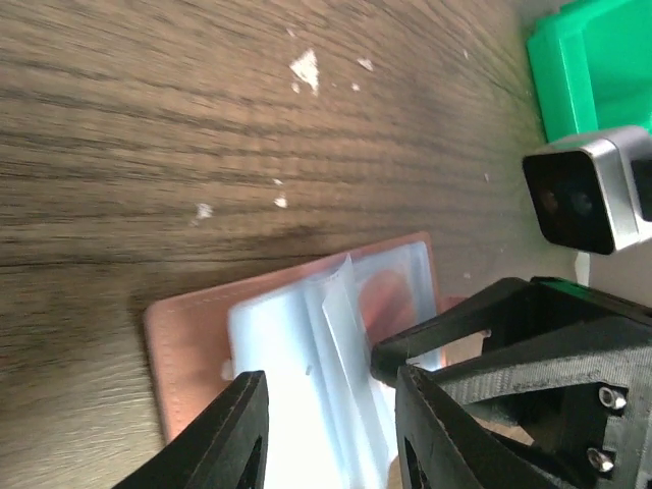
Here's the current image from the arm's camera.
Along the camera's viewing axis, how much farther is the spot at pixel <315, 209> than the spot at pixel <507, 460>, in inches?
4.5
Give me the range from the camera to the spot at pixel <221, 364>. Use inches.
5.2
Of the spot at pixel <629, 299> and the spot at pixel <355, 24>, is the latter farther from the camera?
yes
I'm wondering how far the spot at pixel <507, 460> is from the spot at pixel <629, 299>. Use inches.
5.4
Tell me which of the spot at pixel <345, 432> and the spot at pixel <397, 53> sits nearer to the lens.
spot at pixel <345, 432>
